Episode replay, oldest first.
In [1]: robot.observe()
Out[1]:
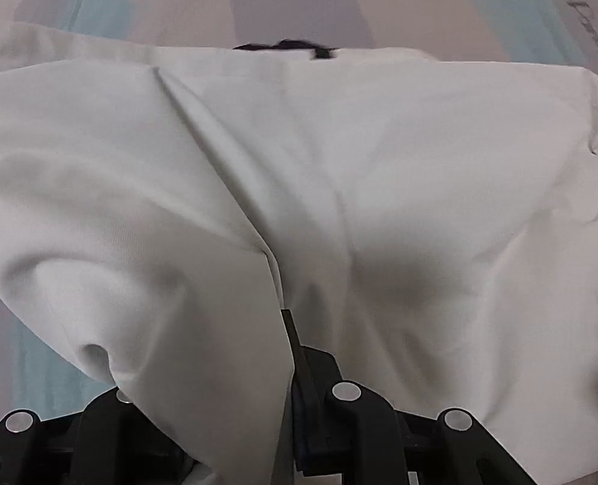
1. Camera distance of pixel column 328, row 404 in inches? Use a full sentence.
From the viewpoint of this photo, pixel column 328, row 404 is 3.2 inches away.
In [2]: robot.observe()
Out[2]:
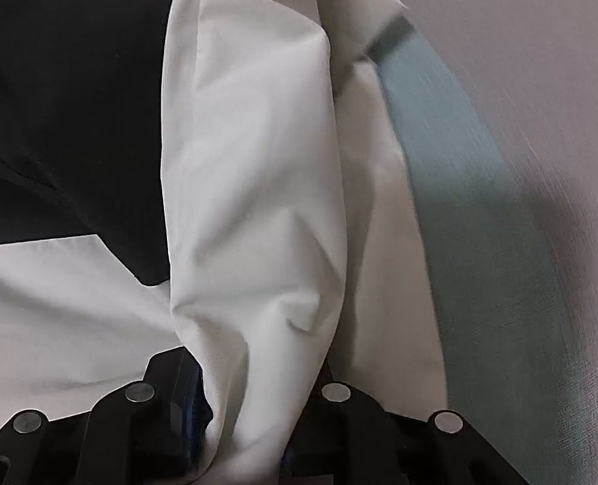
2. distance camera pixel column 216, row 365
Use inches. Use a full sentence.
Pixel column 216, row 365 lies at roughly 3.4 inches from the camera.
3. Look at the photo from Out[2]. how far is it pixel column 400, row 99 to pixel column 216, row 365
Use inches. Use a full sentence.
As the crow flies, pixel column 400, row 99 to pixel column 216, row 365 is 5.1 inches.
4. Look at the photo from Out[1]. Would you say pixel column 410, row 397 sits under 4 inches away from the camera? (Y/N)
N
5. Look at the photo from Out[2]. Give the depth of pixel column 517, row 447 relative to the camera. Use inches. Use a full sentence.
Pixel column 517, row 447 lies at roughly 4.1 inches from the camera.
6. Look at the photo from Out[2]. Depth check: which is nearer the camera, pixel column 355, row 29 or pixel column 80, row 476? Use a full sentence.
Of pixel column 80, row 476 and pixel column 355, row 29, the one nearer the lens is pixel column 80, row 476.
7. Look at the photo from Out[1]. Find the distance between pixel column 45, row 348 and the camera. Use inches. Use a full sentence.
Along the camera's viewing axis, pixel column 45, row 348 is 11.1 inches out.
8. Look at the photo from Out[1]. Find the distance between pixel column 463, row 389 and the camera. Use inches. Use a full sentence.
Along the camera's viewing axis, pixel column 463, row 389 is 8.7 inches out.
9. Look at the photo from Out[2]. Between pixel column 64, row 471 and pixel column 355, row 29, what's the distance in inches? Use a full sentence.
distance from pixel column 64, row 471 to pixel column 355, row 29 is roughly 7.2 inches
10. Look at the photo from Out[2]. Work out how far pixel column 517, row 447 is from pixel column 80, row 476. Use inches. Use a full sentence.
The Euclidean distance from pixel column 517, row 447 to pixel column 80, row 476 measures 5.4 inches.
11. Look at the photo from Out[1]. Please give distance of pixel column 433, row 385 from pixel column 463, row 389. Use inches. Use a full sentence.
Between pixel column 433, row 385 and pixel column 463, row 389, the distance is 0.9 inches.
